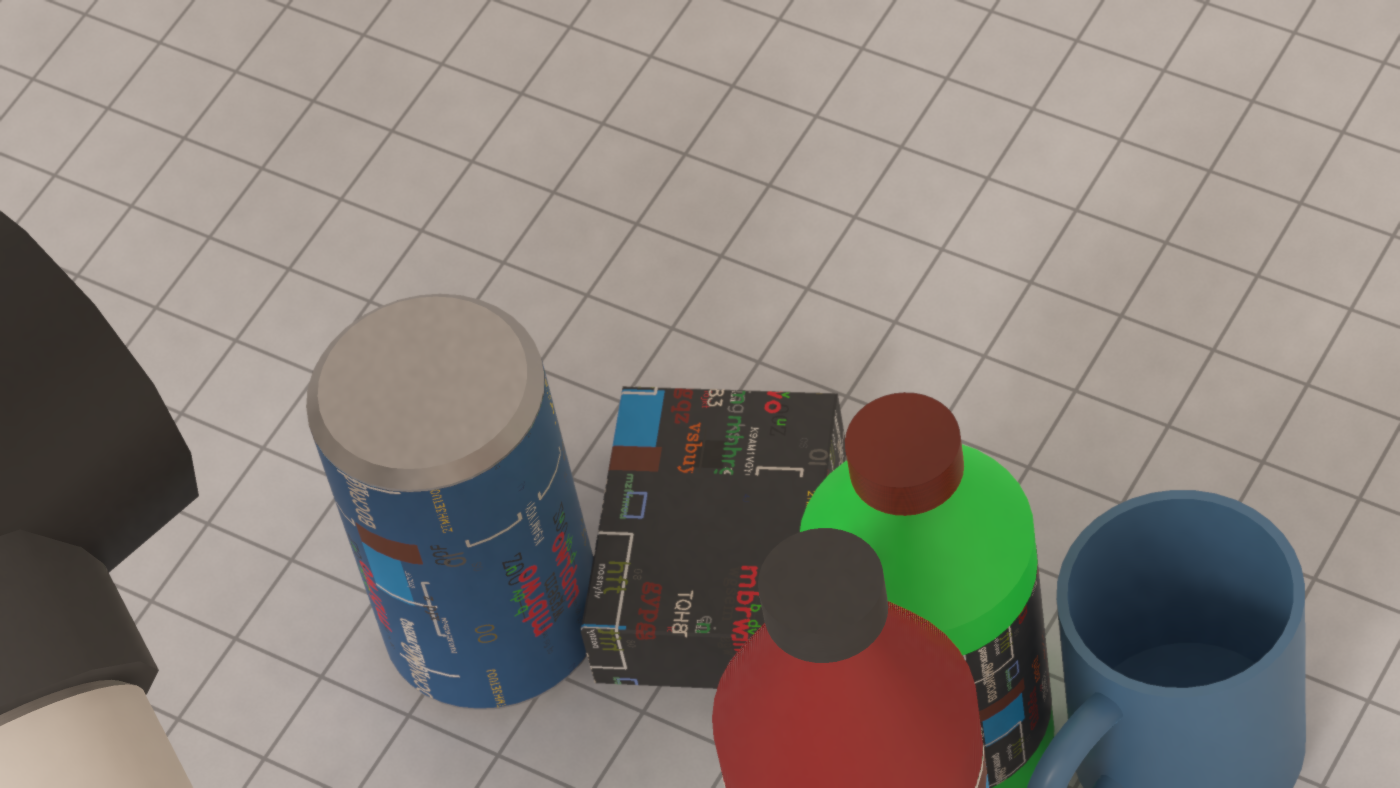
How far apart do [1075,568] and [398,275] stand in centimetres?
28.3

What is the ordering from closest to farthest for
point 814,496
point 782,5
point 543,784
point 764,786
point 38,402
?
point 38,402, point 764,786, point 814,496, point 543,784, point 782,5

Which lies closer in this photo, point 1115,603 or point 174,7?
point 1115,603

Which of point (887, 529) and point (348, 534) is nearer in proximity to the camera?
point (887, 529)

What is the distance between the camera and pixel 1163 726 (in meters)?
1.088

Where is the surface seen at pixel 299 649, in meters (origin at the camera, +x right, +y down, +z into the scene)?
(-0.119, 0.076, 1.212)

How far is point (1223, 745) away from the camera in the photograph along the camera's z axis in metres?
1.097

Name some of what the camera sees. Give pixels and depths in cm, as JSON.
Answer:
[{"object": "box", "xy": [698, 524], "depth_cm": 118.4}]

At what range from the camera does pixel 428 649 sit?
1.165m

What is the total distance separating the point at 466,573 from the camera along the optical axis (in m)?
1.129

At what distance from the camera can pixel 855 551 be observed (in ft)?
3.184

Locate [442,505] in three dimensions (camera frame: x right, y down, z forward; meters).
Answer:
(-0.070, 0.030, 1.102)

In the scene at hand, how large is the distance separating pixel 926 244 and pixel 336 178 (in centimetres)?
19.5

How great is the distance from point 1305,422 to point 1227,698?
160 millimetres

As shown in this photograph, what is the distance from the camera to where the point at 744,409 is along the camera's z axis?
1206 millimetres

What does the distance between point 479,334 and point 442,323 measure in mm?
11

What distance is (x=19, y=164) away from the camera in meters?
1.337

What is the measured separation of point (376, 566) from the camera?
3.737ft
